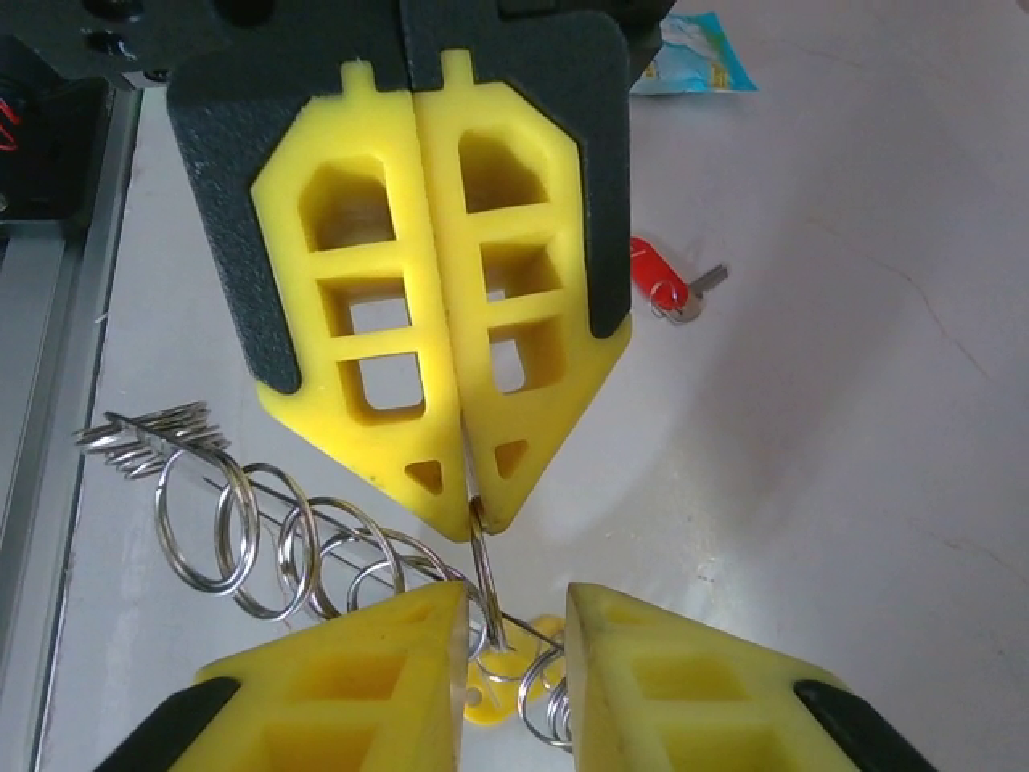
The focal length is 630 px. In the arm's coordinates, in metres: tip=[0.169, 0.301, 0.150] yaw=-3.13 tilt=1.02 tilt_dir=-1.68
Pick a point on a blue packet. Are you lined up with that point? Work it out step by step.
Blue packet: at (695, 63)
Going straight down, the gripper lands at: (438, 693)
Error right in the image ~ 0.134 m
Error up in the image ~ 0.358 m
Image right, in the arm's axes = (cos(yaw), sin(yaw)) = (cos(-3.13), sin(-3.13)) = (-1.000, -0.012)
Image up, in the arm's axes = (-sin(yaw), cos(yaw)) = (0.012, -1.000)
Move = error right * image right + error up * image up = 0.134 * (-1.000, -0.012) + 0.358 * (0.012, -1.000) = (-0.130, -0.360) m
New position = tip + move = (0.169, 0.301) + (-0.130, -0.360) = (0.039, -0.059) m
Length of the move = sqrt((-0.130)**2 + (-0.360)**2) = 0.383 m
Lined up (within 0.02 m)? 0.383 >= 0.02, so no
